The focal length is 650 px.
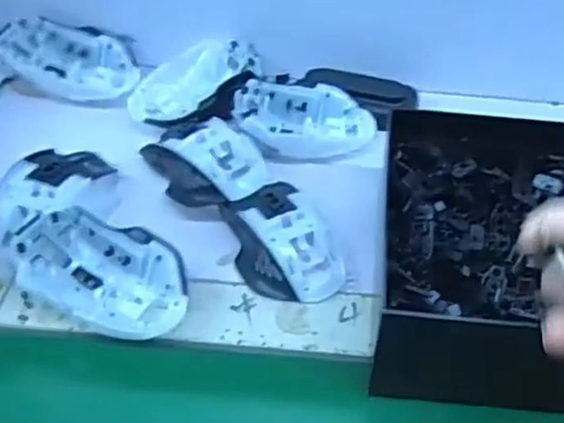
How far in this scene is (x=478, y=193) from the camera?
44.0 cm

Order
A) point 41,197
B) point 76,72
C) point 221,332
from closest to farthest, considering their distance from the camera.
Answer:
point 221,332, point 41,197, point 76,72

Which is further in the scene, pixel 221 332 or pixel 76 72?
pixel 76 72

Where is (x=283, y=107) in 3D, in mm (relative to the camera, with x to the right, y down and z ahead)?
(4, -83, 557)

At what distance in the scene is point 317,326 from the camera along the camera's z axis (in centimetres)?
42.8

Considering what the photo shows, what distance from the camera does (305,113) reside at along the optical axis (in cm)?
55.9

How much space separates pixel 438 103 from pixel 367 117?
0.089 metres

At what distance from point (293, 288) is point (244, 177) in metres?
0.096

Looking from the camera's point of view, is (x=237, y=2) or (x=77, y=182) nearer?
(x=77, y=182)

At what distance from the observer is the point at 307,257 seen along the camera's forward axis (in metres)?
0.454

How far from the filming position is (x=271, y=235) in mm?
444

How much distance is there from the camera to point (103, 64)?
2.016 feet

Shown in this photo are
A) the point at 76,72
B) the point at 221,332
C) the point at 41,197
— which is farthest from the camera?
the point at 76,72

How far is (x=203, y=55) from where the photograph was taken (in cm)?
59.7

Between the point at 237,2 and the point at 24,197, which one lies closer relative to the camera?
the point at 24,197

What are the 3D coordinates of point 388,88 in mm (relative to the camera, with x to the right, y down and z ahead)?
(94, -103, 574)

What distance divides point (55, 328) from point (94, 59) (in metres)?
0.272

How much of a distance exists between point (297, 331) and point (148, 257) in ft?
0.360

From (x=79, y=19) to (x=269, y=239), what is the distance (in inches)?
11.89

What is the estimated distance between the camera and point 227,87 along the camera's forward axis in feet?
1.793

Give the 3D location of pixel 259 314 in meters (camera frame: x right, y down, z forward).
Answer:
(-0.014, 0.071, 0.437)

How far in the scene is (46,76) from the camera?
23.51 inches

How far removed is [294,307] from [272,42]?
319mm
